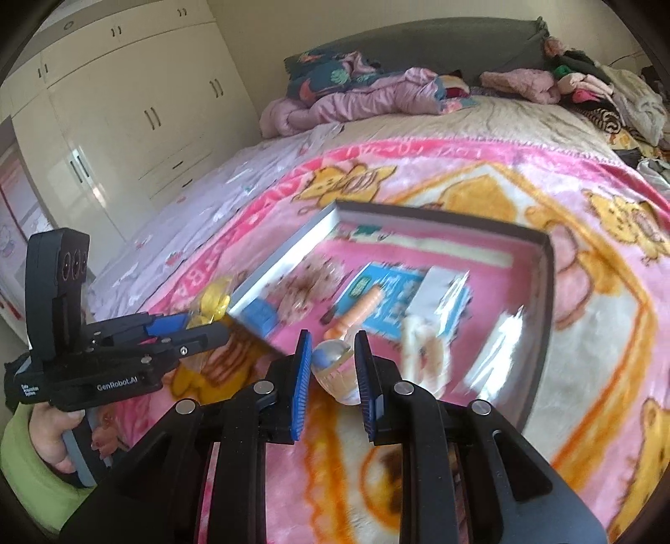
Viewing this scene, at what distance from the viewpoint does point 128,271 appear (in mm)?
618

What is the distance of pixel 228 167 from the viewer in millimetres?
1202

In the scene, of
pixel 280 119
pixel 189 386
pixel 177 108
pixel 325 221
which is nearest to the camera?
pixel 189 386

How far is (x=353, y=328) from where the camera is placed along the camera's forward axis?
233 millimetres

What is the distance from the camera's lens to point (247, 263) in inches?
15.36

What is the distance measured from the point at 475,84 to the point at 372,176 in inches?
60.90

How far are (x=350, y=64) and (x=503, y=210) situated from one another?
4.569ft

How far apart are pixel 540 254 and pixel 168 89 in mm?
2737

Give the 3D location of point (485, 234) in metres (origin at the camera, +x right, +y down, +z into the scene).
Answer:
(0.176, -0.047, 0.258)

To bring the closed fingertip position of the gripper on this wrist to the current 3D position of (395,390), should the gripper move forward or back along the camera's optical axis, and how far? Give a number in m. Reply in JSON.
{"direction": "back", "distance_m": 0.057}

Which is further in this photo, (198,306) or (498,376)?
(198,306)

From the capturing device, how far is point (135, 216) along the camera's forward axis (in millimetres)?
1631

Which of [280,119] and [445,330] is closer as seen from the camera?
[445,330]

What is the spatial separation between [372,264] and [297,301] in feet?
0.34

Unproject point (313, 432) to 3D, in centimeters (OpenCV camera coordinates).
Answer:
(-1.5, 12.8, 18.1)

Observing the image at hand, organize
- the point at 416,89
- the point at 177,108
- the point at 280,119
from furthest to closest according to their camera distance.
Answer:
1. the point at 177,108
2. the point at 280,119
3. the point at 416,89

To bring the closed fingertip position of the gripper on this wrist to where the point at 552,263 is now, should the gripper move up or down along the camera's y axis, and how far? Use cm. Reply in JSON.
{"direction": "up", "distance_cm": 4.8}

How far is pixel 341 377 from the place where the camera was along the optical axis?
0.490 ft

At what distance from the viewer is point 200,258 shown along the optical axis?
480 mm

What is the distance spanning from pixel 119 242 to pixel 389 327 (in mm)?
2243

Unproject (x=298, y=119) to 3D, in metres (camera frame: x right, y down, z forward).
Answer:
(-0.196, -0.893, 1.271)

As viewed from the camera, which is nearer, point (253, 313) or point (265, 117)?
point (253, 313)

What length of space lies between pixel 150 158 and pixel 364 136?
6.242 ft

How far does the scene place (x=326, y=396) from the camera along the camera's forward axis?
0.670 feet

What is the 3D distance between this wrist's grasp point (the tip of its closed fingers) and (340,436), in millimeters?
99

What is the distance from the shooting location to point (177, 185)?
6.274ft

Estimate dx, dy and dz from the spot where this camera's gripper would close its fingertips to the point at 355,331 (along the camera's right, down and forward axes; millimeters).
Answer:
(20, 15, 105)
